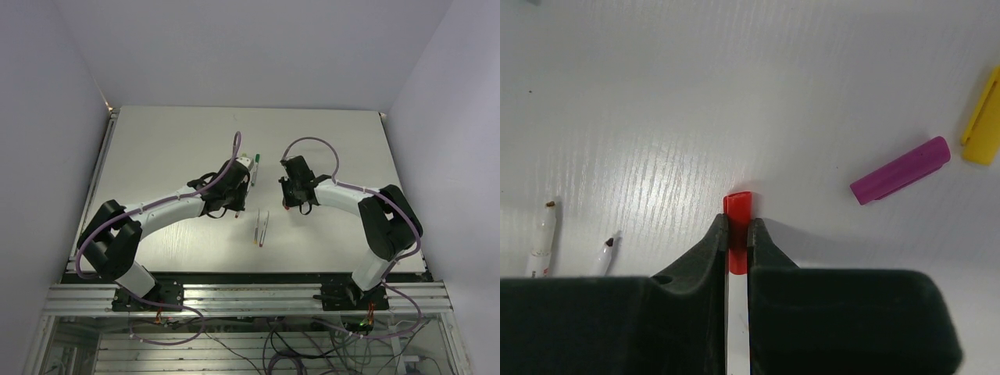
[request] Say the depth of the red pen cap at x=738, y=205. Answer in metres. Tell me briefly.
[reply] About 0.141 m from the camera.
[request] From this vantage point, how far off is the purple cap at x=900, y=169? Answer in metres. Tell me briefly.
[reply] Looks like 0.130 m.
[request] Q: distance between the yellow cap at x=984, y=117 and the red pen cap at x=738, y=205? Answer in metres. Tell me briefly.
[reply] Somewhere around 0.108 m.
[request] Using depth, how far is the purple cap at x=900, y=169 from the point at x=762, y=15? Answer in metres. Tell me briefly.
[reply] Best guess: 0.085 m.
